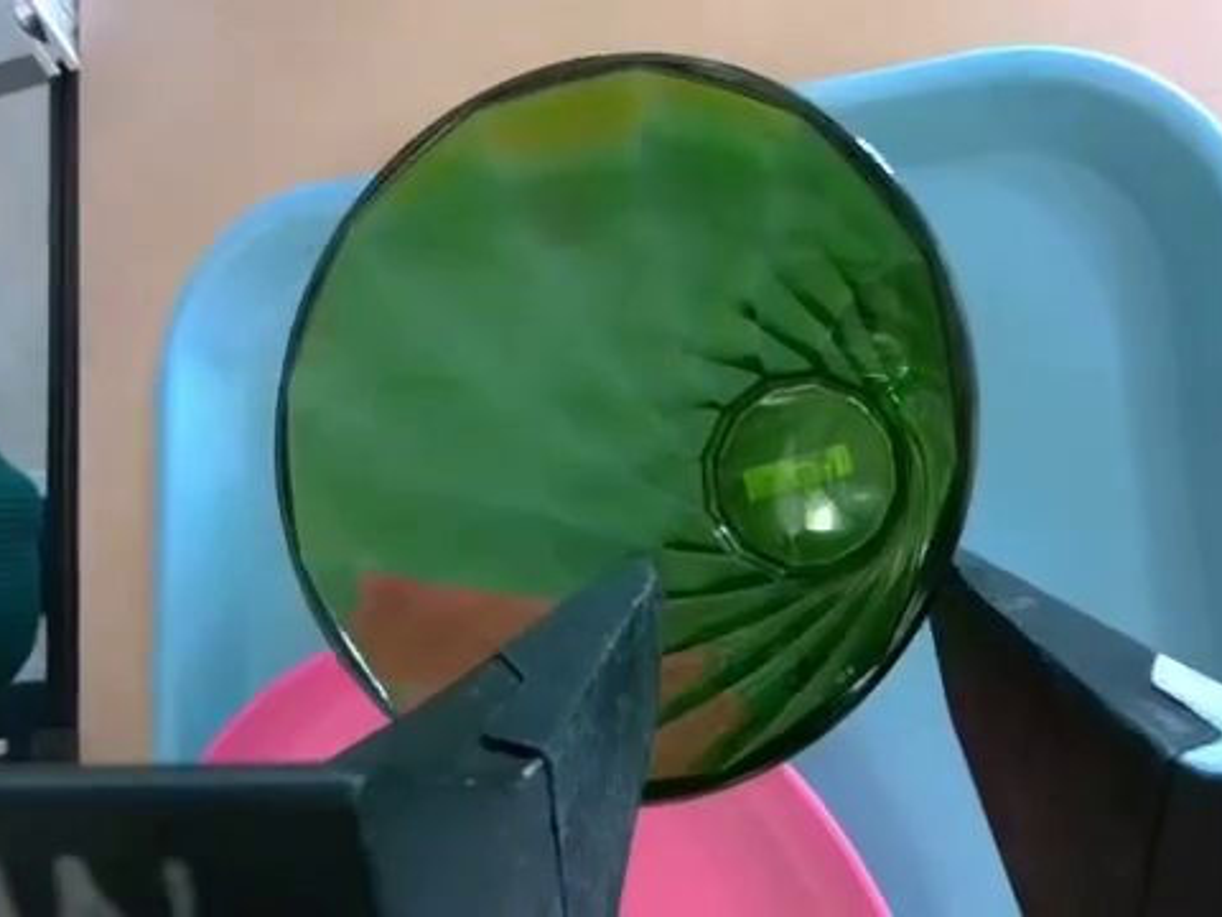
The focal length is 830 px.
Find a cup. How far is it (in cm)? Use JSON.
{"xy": [619, 360], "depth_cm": 12.0}
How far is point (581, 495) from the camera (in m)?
0.12
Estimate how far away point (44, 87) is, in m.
0.35
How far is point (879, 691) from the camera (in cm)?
23.9
